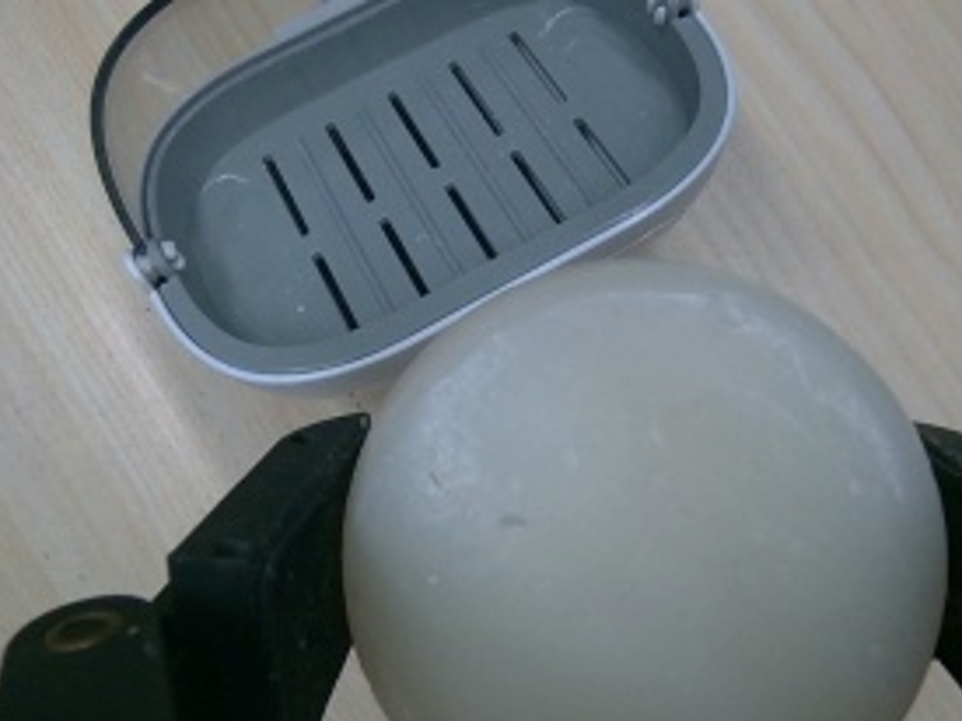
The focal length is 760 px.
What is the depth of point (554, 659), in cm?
7.3
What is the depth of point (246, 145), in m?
0.18
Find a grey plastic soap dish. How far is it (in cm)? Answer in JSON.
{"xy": [439, 148], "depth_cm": 17.9}
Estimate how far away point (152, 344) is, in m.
0.20
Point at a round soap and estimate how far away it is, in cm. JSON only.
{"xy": [645, 530], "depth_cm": 7.3}
